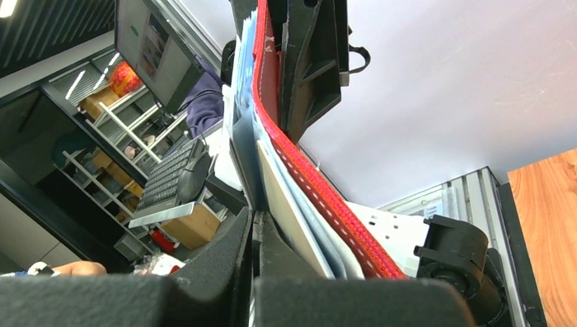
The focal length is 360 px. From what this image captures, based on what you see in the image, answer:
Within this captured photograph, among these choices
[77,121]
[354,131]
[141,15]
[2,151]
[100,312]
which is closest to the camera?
[100,312]

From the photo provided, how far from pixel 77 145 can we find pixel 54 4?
1.595 metres

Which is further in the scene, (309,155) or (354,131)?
(309,155)

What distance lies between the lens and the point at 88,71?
4339 millimetres

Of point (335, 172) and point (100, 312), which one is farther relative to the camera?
point (335, 172)

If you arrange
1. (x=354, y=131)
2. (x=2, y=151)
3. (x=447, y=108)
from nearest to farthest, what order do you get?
(x=447, y=108)
(x=354, y=131)
(x=2, y=151)

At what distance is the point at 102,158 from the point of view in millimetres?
4247

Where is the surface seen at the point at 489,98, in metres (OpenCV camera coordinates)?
(0.344, -0.111, 0.625)

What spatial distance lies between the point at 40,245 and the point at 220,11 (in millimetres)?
4064

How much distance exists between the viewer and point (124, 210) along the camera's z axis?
4463mm

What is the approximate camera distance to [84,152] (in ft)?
13.815

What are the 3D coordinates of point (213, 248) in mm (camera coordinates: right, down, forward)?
(-21, 24, 98)

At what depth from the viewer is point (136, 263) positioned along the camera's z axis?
4249 millimetres

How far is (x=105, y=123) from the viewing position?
414.5 cm

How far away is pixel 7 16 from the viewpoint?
2.886 metres

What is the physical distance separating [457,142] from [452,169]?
0.063 meters

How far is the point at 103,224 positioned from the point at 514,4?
180.52 inches

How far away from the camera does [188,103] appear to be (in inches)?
30.37

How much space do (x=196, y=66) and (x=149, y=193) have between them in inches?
15.04

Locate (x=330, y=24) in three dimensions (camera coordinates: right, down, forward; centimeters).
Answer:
(2.4, -8.1, 20.9)

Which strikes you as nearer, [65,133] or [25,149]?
[25,149]

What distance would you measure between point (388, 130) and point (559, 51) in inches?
11.14

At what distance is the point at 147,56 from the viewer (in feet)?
2.284
